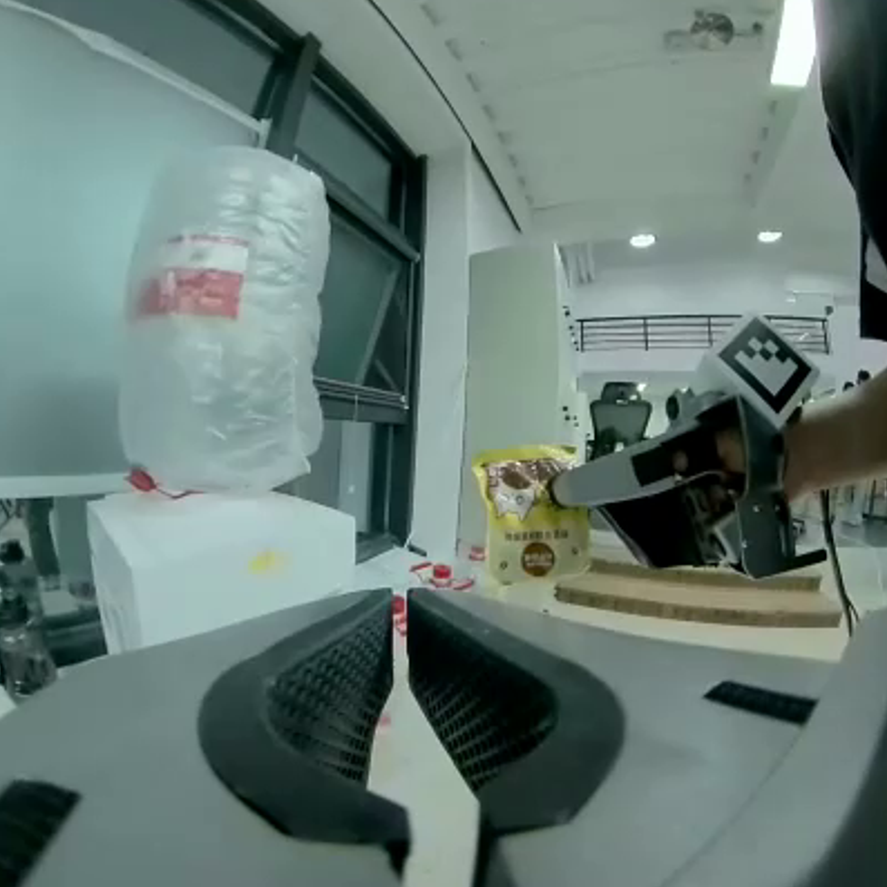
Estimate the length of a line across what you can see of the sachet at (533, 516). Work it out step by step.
Actual size ≈ 9.0 cm
Edges: (523, 447), (542, 578)
Size in pixels = sqrt((542 - 523)^2 + (578 - 447)^2) = 132 px
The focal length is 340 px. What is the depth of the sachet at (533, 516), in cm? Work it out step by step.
Distance = focal length * actual size / size in pixels = 340 * 9.0 / 132 = 23.2 cm
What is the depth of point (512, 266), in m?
1.502
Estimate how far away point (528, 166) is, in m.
2.123
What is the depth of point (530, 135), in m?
1.802
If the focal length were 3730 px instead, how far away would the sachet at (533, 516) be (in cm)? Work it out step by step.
Distance = focal length * actual size / size in pixels = 3730 * 9.0 / 132 = 254.3 cm
